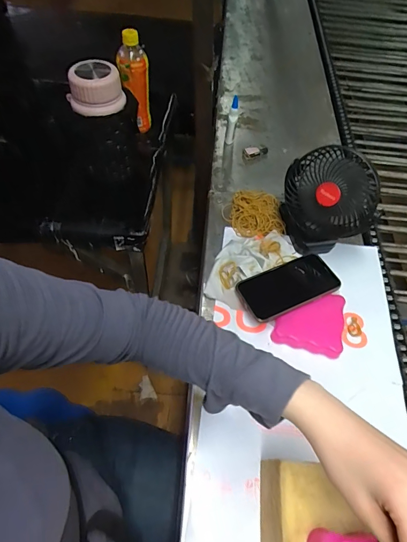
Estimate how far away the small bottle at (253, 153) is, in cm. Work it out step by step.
Edge pixels: (242, 155), (268, 149)
Actual size ≈ 6.1 cm
Size in pixels = √((268 - 242)² + (155 - 149)²) = 27 px
Focal length ≈ 360 px
Distance = focal length × actual size / size in pixels = 360 × 6.1 / 27 = 81.3 cm
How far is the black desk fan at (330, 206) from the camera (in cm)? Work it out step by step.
Edge pixels: (326, 145), (326, 252)
Actual size ≈ 18.4 cm
Size in pixels = 252 - 145 = 107 px
Distance = focal length × actual size / size in pixels = 360 × 18.4 / 107 = 61.9 cm
